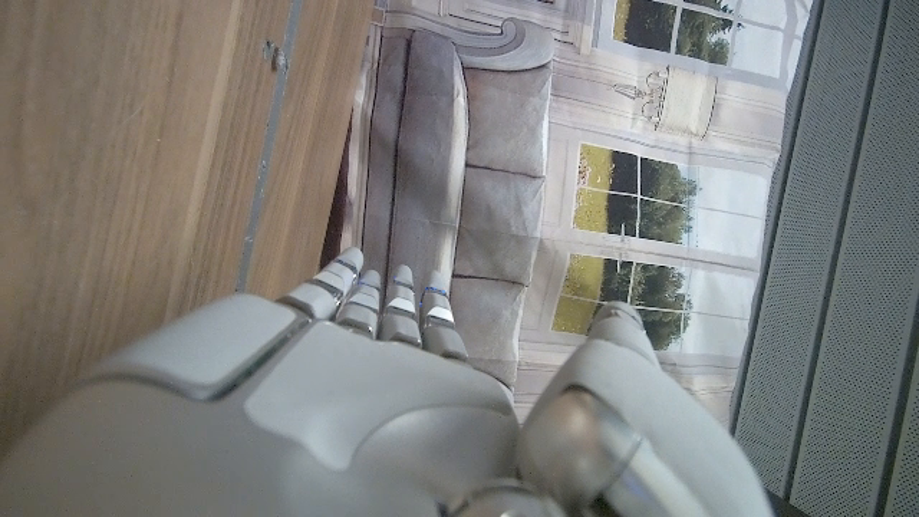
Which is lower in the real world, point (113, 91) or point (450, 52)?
Point (113, 91).
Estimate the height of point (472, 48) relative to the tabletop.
About 181 millimetres.
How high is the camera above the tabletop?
About 142 millimetres.
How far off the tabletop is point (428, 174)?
About 153 millimetres.
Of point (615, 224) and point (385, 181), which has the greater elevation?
Point (615, 224).
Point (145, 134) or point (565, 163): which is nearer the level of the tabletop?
Point (145, 134).
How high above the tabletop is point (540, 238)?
About 374 millimetres.
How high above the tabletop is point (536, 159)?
About 336 millimetres.
